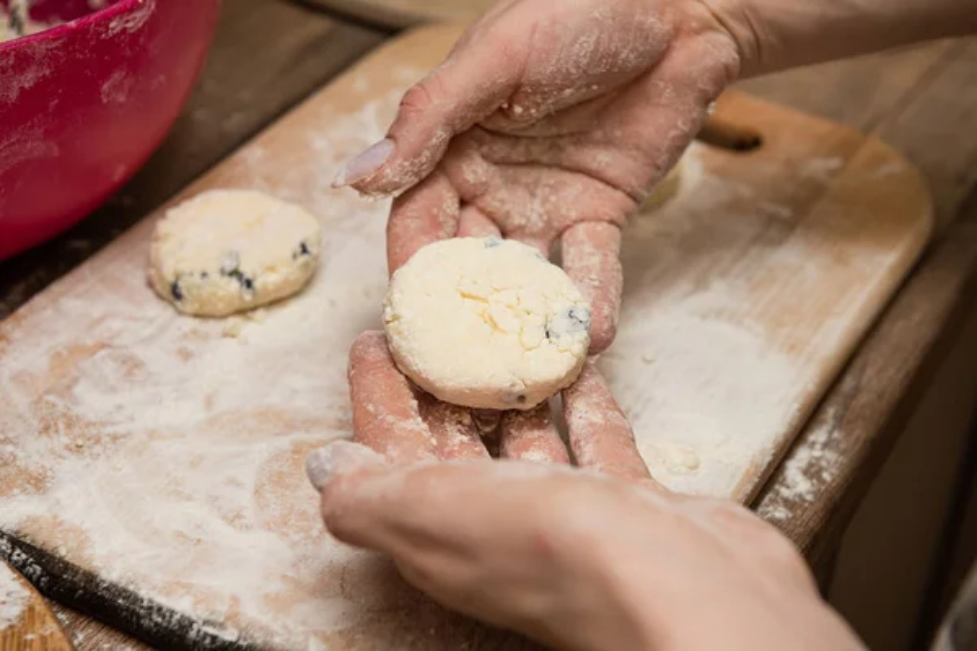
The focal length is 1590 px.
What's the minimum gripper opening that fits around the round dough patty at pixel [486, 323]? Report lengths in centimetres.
I'd estimate 6.3 cm.
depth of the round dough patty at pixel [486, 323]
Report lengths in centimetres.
The camera is 48.6 cm from the round dough patty at pixel [486, 323].
